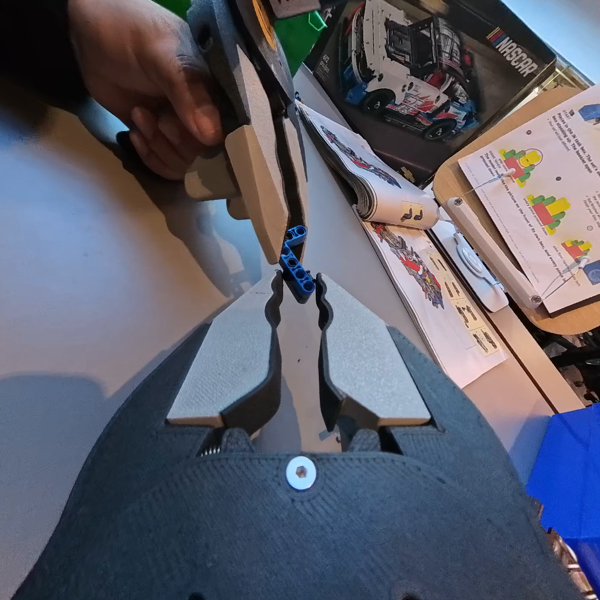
In terms of distance from the camera, does the surface at (257, 272) exceed the surface at (575, 18)?
A: No B: Yes
Answer:
A
Checking: how far is the surface at (482, 398) from the surface at (316, 138)?
A: 0.446 meters B: 0.243 meters
Answer:
A
Can you tell if the surface at (584, 588) is more than 0.07 meters away from the camera?
A: No B: Yes
Answer:
B
